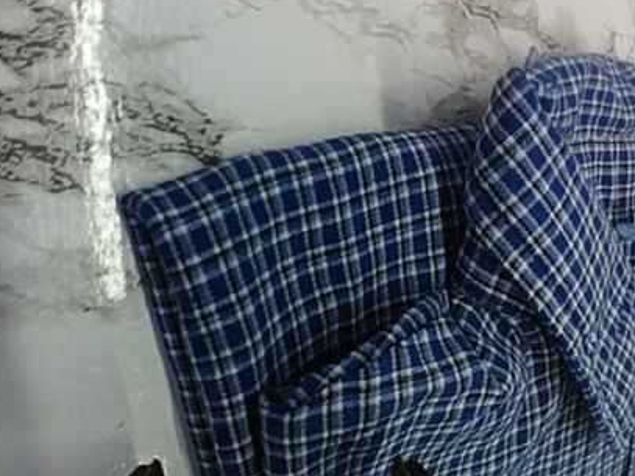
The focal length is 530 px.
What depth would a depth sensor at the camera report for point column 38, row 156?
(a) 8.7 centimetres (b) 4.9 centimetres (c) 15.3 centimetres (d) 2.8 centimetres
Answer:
a
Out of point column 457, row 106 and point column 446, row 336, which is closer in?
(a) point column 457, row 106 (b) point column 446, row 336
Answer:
b
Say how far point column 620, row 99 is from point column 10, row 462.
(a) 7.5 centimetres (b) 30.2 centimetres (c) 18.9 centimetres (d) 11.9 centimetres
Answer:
c
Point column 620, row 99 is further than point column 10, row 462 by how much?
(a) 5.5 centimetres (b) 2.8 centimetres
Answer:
a
